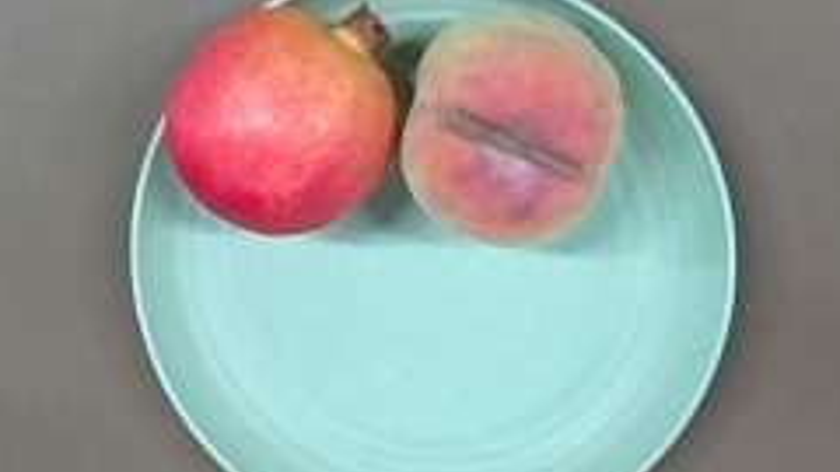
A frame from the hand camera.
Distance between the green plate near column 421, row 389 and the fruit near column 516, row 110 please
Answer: 14.1 cm
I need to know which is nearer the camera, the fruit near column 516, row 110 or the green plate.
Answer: The fruit
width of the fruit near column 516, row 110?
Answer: 7.0 cm
